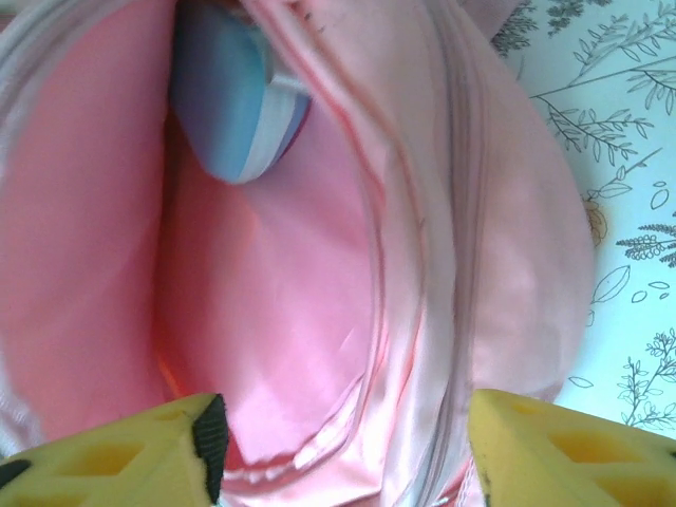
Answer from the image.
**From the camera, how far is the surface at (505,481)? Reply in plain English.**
Depth: 0.075 metres.

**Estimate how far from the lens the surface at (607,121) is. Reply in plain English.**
0.183 metres.

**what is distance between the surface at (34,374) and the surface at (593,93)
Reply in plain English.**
Just about 0.261 metres.

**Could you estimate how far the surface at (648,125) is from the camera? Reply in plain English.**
Roughly 0.174 metres.

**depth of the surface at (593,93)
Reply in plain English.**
Close to 0.187 metres.

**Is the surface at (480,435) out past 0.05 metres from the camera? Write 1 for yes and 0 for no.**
1

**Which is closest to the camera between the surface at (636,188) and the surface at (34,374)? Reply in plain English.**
The surface at (34,374).

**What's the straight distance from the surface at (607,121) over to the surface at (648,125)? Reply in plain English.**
About 0.015 metres, straight-line.

